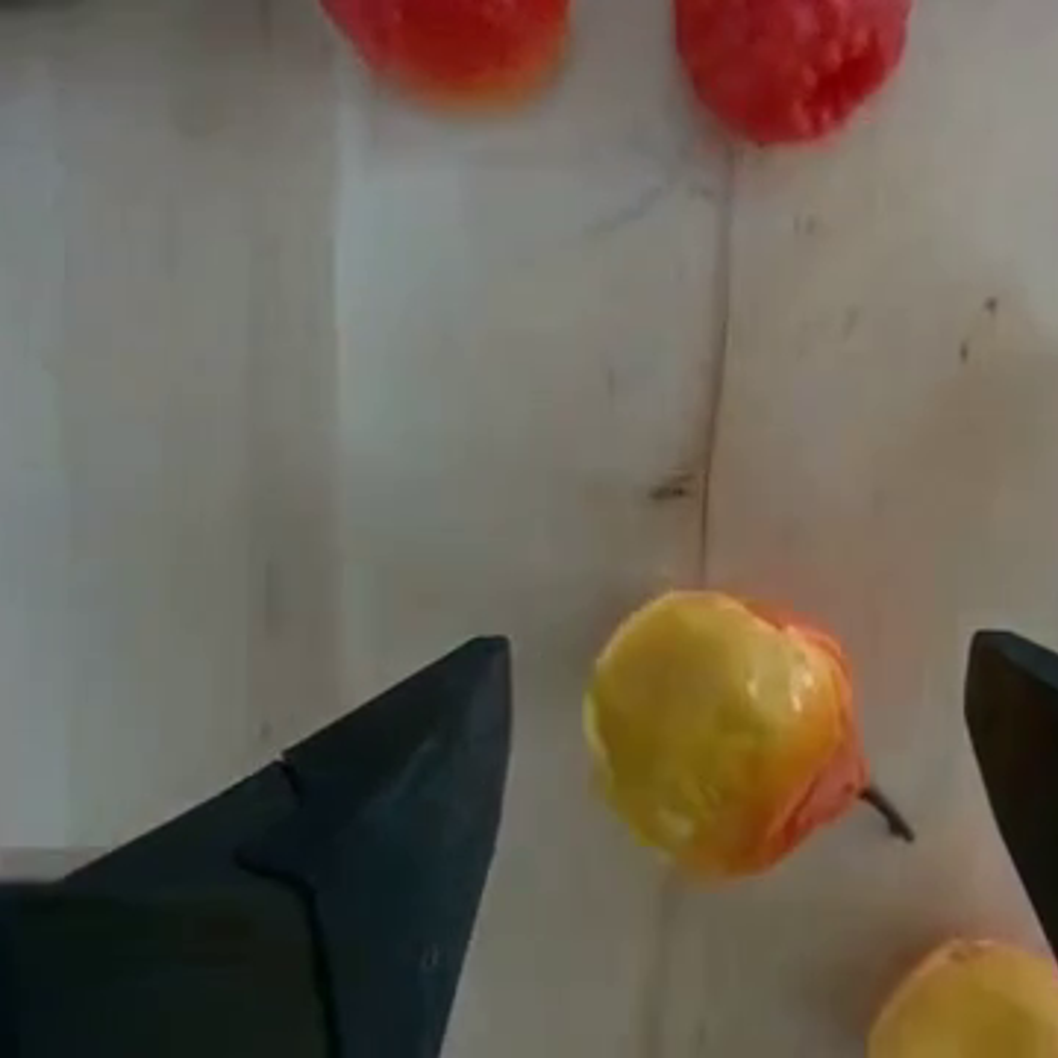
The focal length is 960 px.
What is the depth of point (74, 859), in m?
0.123
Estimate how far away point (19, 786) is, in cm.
12.1
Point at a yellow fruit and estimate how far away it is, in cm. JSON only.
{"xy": [718, 700], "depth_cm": 9.9}
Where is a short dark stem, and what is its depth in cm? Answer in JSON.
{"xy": [874, 797], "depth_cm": 12.5}
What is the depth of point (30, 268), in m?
0.110
